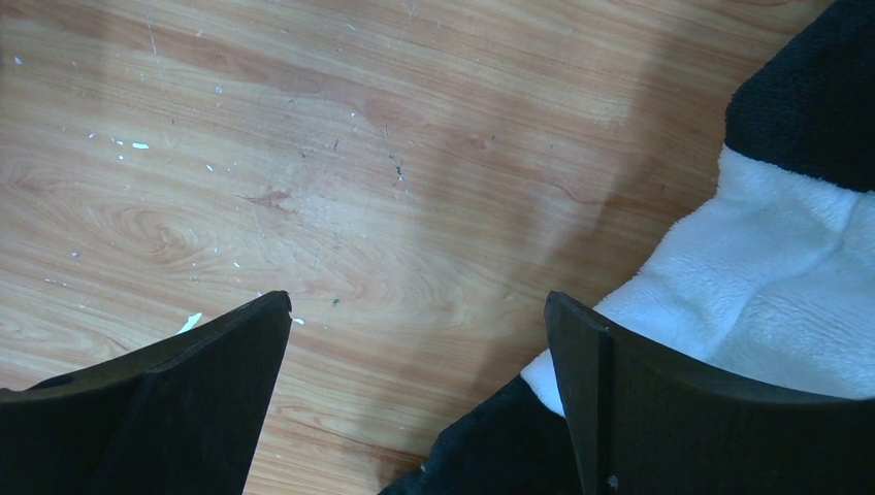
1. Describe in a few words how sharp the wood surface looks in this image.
Mostly sharp and in focus
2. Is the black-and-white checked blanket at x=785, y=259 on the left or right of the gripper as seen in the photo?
right
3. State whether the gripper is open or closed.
Open
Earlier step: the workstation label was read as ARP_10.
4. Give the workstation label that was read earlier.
ARP_10
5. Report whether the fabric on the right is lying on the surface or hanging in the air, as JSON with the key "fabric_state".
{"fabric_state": "lying on the surface"}
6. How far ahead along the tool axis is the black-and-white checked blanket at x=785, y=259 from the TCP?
0.8 cm
